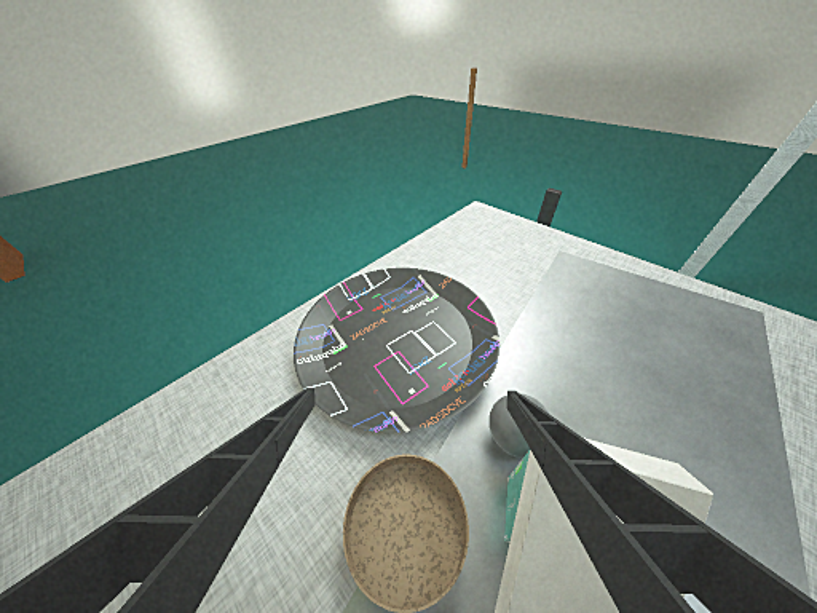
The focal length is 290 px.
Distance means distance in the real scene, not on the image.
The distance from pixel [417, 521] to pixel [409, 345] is 183 mm.
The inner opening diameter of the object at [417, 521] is 96 mm.
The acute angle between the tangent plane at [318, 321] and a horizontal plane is 27 deg.
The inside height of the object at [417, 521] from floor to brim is 18 mm.
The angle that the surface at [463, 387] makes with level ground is 25 deg.
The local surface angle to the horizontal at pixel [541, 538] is 47 deg.
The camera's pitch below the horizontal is 46 deg.
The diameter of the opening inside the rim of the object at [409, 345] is 255 mm.
